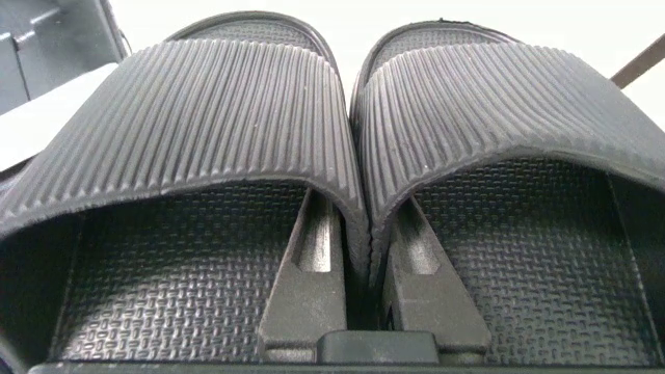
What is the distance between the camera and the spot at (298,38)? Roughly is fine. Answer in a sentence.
In this image, the depth of the spot at (298,38) is roughly 6 inches.
